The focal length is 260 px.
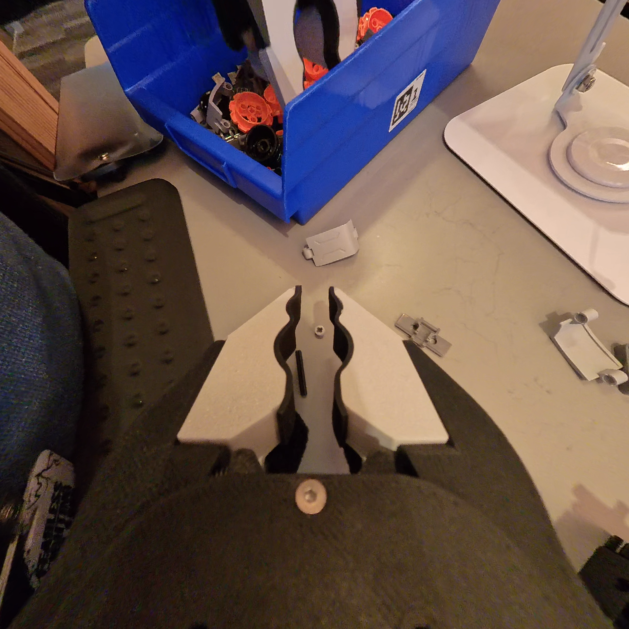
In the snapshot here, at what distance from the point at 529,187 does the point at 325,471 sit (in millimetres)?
270

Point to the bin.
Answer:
(340, 136)

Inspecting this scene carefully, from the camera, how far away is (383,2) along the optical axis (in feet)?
0.954

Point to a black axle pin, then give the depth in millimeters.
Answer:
(301,372), 185 millimeters

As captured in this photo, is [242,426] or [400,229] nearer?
[242,426]

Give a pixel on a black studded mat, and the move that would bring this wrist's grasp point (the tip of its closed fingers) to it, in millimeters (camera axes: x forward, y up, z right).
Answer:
(132, 289), offset (50, 4, -140)

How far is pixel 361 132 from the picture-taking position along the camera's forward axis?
20.0 centimetres

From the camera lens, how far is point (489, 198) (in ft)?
0.727

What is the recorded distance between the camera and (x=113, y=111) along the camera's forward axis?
0.284 meters

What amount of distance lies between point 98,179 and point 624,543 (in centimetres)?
49.0

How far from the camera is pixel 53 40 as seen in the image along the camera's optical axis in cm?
223.4

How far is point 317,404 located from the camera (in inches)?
7.11

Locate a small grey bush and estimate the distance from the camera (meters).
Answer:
(320, 331), 0.199 meters

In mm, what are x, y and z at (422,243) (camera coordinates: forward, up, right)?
(214, 58, 88)

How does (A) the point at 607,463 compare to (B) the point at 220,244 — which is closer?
(A) the point at 607,463

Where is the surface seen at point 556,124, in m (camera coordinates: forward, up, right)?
(0.235, 0.170, 0.216)

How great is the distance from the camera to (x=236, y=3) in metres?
0.170

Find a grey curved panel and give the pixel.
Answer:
(332, 247)

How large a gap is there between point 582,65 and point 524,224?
13.8 centimetres

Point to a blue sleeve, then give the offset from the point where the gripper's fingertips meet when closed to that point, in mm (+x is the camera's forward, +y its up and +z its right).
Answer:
[30,340], offset (-6, -29, -158)

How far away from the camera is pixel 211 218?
246 mm

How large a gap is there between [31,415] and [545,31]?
1.820 ft

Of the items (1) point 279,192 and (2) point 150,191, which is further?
(2) point 150,191
